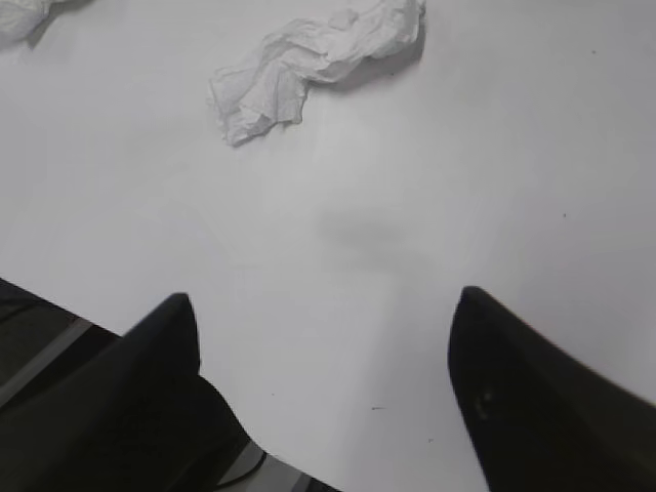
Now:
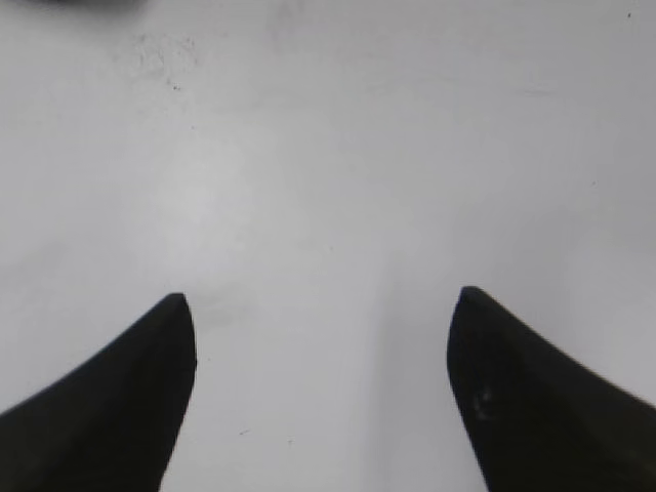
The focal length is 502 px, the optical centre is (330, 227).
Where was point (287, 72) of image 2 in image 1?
out of view
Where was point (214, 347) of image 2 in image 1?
[369, 295]
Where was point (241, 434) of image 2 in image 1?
[371, 407]
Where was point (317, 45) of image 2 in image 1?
out of view
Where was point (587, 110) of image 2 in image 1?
out of view
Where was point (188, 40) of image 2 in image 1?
out of view
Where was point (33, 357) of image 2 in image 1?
[162, 235]
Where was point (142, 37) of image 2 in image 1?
out of view
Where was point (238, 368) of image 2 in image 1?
[391, 330]
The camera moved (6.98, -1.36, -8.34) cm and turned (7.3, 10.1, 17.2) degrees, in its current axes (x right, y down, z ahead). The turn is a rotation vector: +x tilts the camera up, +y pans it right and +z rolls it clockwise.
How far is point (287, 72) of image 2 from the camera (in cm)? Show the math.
In image 1: out of view, so can't triangulate
Depth by eye ~ 36.0 cm
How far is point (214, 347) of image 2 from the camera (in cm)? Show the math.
In image 1: (369, 295)
Lens distortion: small
Corrected for the turn = (369, 295) rotated by (-7.3, -10.1, -17.2) degrees = (310, 359)
Parallax in x = 310 - 214 = 96 px
Pixels from centre = 310 - 330 = -20 px
Depth = (focal length * move right - pixels from centre * move ahead) / parallax = (502 * 6.98 - (-20) * (-8.34)) / 96 = (3503.96 - 166.8) / 96 = 3337.16 / 96 = 34.8 cm
